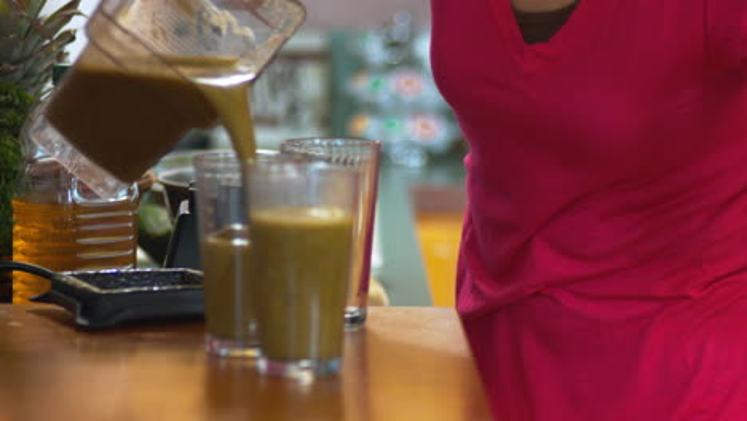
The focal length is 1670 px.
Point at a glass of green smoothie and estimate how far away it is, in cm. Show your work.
Location: (300, 262)
Edges: (300, 161), (300, 378)
Apparent size = 378 − 161 = 217 px
Actual size ≈ 14.8 cm
Distance = focal length × actual size / apparent size = 1670 × 14.8 / 217 = 113.9 cm
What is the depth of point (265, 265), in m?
1.140
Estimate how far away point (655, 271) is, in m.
1.394
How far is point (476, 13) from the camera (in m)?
1.355
